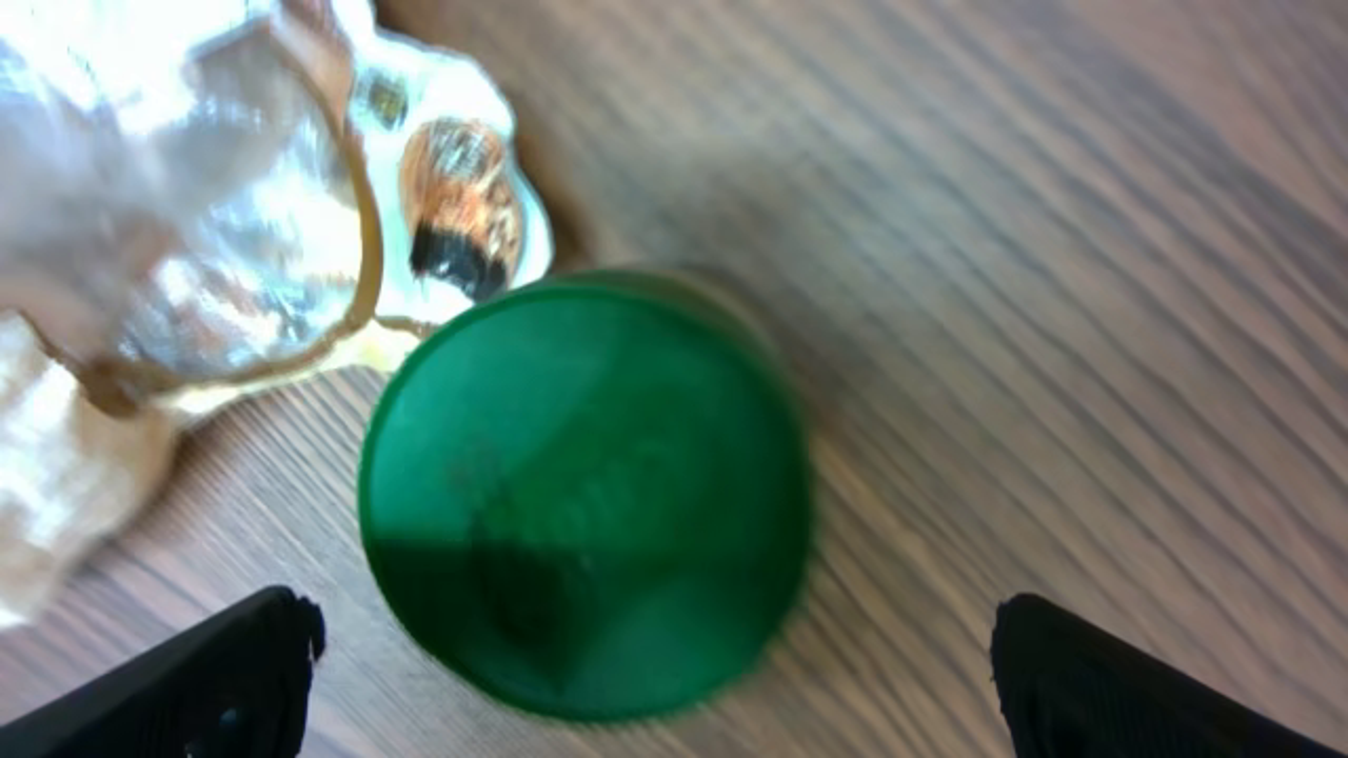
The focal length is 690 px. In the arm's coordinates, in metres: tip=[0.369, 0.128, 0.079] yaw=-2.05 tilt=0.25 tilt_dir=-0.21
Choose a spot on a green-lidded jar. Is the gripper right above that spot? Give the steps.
Green-lidded jar: at (586, 519)
Where the gripper would land: (667, 620)
Error right in the picture ~ -0.011 m
Error up in the picture ~ 0.015 m
Picture right, in the arm's axes = (cos(yaw), sin(yaw)) = (cos(-2.05), sin(-2.05)) = (-0.461, -0.887)
Picture up, in the arm's axes = (-sin(yaw), cos(yaw)) = (0.887, -0.461)
Move = error right * picture right + error up * picture up = -0.011 * (-0.461, -0.887) + 0.015 * (0.887, -0.461) = (0.018, 0.003) m
Goal = tip + move = (0.369, 0.128) + (0.018, 0.003) = (0.387, 0.131) m
Distance to move = sqrt(0.018**2 + 0.003**2) = 0.018 m
Lined up (within 0.02 m)? 0.018 < 0.02, so yes
